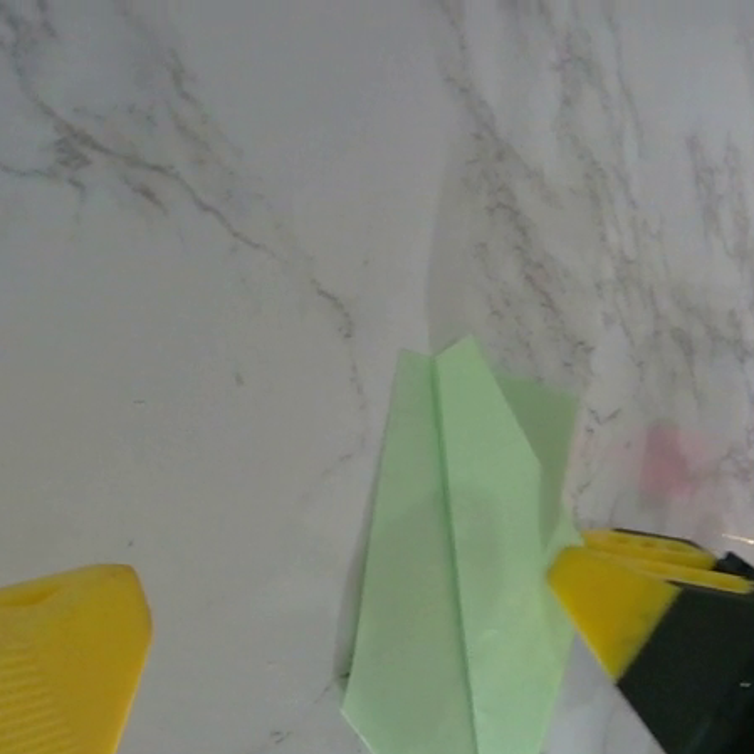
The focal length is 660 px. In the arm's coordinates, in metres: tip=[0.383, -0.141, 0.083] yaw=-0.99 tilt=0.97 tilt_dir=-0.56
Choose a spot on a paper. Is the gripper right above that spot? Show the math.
Paper: at (464, 633)
Going straight down, the gripper lands at: (199, 501)
Gap right in the picture ≈ 0.090 m
Gap up in the picture ≈ -0.070 m
Picture right, in the arm's axes = (cos(yaw), sin(yaw)) = (cos(-0.99), sin(-0.99)) = (0.549, -0.836)
Picture up, in the arm's axes = (-sin(yaw), cos(yaw)) = (0.836, 0.549)
Move = gap right × picture right + gap up × picture up = 0.090 × (0.549, -0.836) + (-0.070) × (0.836, 0.549) = (-0.009, -0.114) m
Goal = tip + move = (0.383, -0.141) + (-0.009, -0.114) = (0.374, -0.255) m
Distance to move = √((-0.009)² + (-0.114)²) = 0.114 m
Lined up (within 0.02 m)? 0.114 ≥ 0.02, so no
